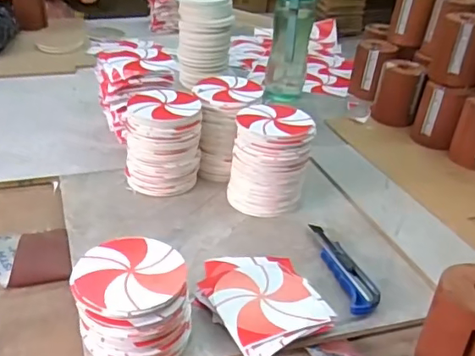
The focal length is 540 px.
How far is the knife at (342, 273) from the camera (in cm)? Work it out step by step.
Edges: (317, 225), (366, 314)
Real span across the line of sight ≈ 12.0 cm
Span in pixels = √((366 - 317)² + (314 - 225)²) = 102 px
Depth = focal length × real span / span in pixels = 540 × 12.0 / 102 = 63.5 cm
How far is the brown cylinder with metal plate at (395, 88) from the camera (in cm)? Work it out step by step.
Edges: (408, 60), (389, 126)
Real span across the line of sight ≈ 12.5 cm
Span in pixels = √((408 - 389)² + (126 - 60)²) = 69 px
Depth = focal length × real span / span in pixels = 540 × 12.5 / 69 = 97.8 cm
